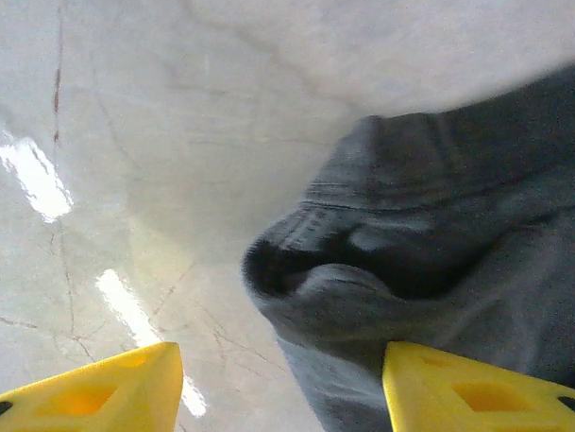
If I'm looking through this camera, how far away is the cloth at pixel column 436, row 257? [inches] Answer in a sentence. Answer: The distance from the camera to the cloth at pixel column 436, row 257 is 4.0 in.
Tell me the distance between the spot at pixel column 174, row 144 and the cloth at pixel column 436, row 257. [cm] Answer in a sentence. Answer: The spot at pixel column 174, row 144 and the cloth at pixel column 436, row 257 sit about 7.7 cm from each other.
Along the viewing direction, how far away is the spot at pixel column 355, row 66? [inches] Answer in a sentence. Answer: The z-distance from the camera to the spot at pixel column 355, row 66 is 3.9 in.
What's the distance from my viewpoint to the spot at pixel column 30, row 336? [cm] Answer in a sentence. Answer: Measured from the camera, the spot at pixel column 30, row 336 is 11.1 cm away.
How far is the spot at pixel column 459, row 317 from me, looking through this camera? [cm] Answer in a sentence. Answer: The spot at pixel column 459, row 317 is at a depth of 9.6 cm.
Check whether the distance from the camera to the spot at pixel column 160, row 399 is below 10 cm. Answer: Yep.
